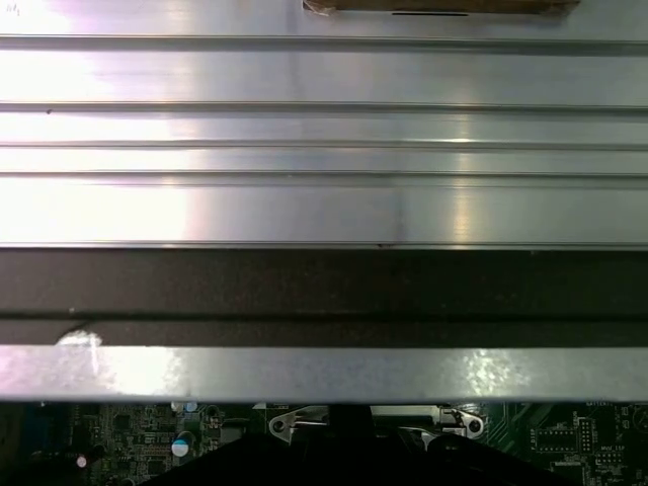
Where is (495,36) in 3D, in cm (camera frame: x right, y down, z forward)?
(9.9, -12.2, 23.0)

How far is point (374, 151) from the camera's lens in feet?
0.743

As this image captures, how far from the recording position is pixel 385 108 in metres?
0.228

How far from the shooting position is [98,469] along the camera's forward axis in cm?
18.8

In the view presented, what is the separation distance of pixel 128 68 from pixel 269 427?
0.211m

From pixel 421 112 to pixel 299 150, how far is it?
0.074m

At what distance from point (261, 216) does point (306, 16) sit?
4.68 inches

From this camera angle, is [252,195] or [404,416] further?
[252,195]

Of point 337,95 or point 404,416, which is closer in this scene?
point 404,416

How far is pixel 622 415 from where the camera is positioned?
194mm

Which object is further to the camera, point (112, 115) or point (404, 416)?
point (112, 115)

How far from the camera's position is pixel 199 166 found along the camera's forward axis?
8.86 inches

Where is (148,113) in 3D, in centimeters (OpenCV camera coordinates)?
(-10.0, -7.6, 22.6)

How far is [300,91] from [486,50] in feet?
0.364

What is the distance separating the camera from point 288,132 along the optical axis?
0.744ft

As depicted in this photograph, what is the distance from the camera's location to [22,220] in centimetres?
22.1

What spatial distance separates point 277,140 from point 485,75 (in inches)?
4.93

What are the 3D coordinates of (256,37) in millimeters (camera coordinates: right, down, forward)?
(-39, -121, 229)

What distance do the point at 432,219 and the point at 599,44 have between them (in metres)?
0.143

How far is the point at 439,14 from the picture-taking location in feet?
0.760

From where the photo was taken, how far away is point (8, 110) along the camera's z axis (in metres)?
0.225
